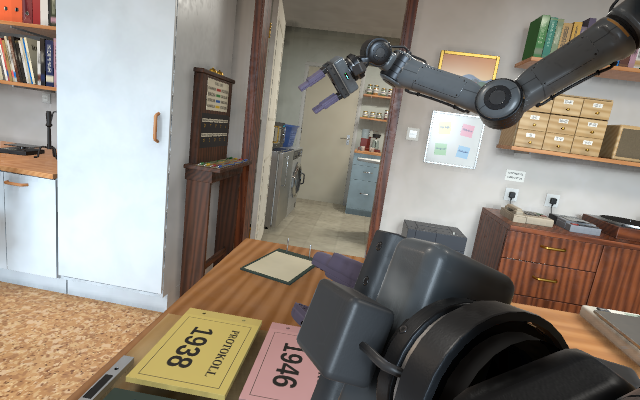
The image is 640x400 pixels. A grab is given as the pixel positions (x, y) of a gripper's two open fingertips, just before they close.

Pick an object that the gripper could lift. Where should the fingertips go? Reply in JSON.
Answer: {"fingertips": [[437, 302], [536, 376]]}

